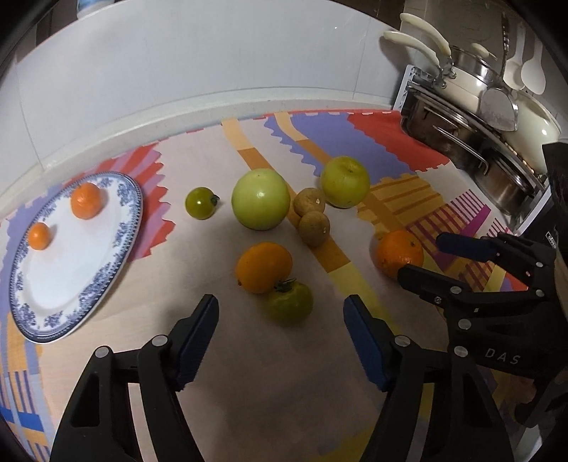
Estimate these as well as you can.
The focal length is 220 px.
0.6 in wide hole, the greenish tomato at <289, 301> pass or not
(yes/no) No
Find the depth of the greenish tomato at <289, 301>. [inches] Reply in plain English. Roughly 4.8 in.
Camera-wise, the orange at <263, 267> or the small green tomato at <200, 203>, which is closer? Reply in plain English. That would be the orange.
